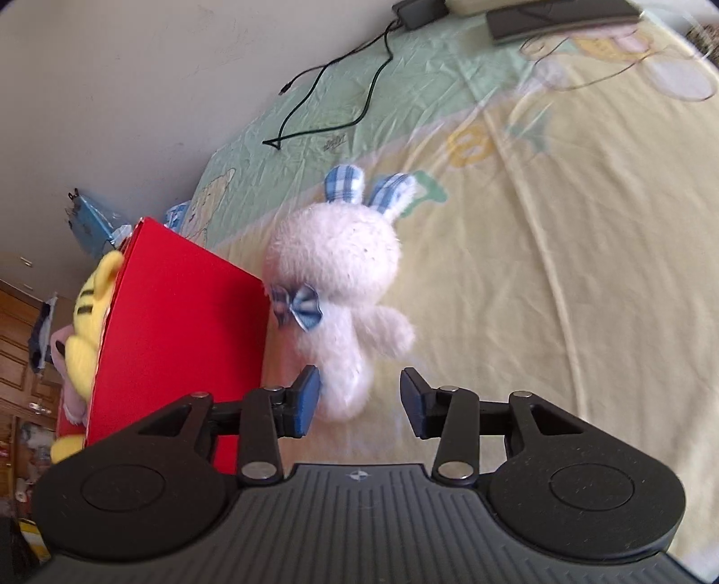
Question: The spot at pixel [289, 149] — depth?
Answer: 15.7 inches

Question: Check whether the camera can see a red box. Yes or no?
Answer: yes

Question: Where along the depth axis is the spot at pixel [261, 20], counting from the camera?
Answer: 15.1 inches

